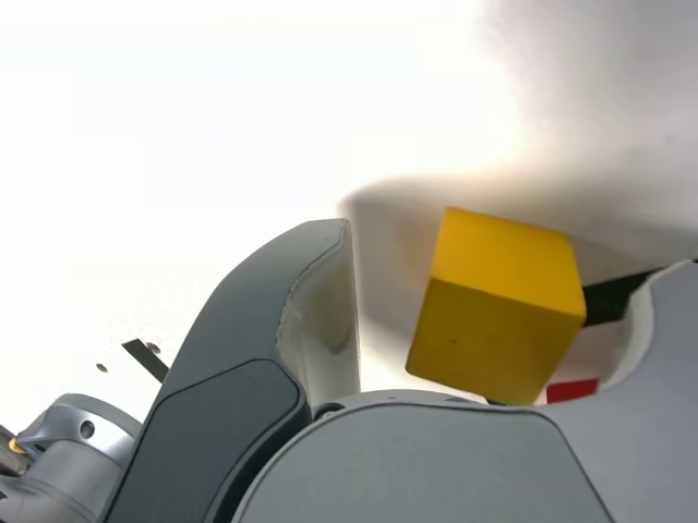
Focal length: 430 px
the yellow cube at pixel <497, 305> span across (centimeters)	4
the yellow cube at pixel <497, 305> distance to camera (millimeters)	111
